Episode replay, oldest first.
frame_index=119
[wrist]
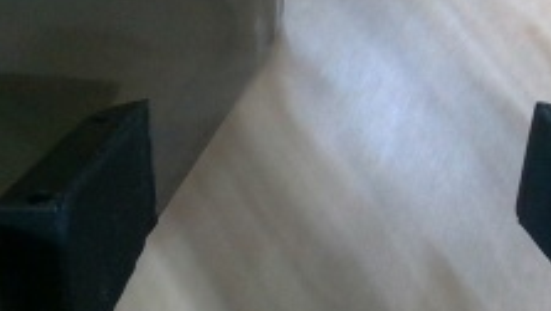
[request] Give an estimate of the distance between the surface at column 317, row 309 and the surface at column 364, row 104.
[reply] 0.058 m or so.
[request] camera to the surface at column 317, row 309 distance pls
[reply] 0.136 m.
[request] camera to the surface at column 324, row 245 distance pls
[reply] About 0.141 m from the camera.
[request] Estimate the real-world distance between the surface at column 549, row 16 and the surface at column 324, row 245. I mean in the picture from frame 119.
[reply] ~0.098 m
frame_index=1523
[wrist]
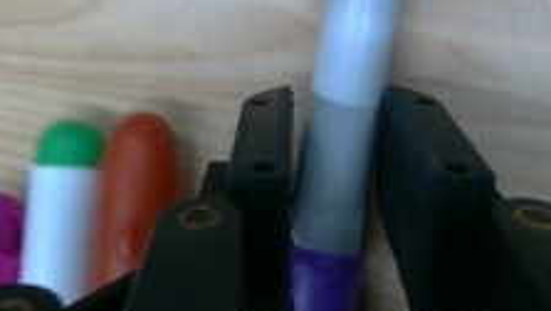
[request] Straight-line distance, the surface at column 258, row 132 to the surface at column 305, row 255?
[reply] Roughly 0.022 m.
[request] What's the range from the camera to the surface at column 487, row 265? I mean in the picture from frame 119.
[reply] Around 0.135 m.
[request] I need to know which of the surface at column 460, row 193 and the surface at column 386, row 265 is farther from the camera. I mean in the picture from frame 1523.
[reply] The surface at column 386, row 265 is the farther one.
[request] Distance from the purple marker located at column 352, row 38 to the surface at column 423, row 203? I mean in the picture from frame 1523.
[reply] 0.030 m or so.
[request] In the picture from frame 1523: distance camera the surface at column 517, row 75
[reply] Maybe 0.108 m.
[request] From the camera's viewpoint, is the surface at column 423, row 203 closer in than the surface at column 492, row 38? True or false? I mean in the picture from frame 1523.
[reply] true
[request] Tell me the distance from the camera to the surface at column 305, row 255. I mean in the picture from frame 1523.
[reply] Its depth is about 0.090 m.
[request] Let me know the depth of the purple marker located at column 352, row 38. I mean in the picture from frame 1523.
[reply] I'd say 0.087 m.
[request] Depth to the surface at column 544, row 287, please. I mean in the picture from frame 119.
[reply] 0.132 m or so.
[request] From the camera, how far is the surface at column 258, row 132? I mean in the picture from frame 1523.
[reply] It's 0.084 m away.
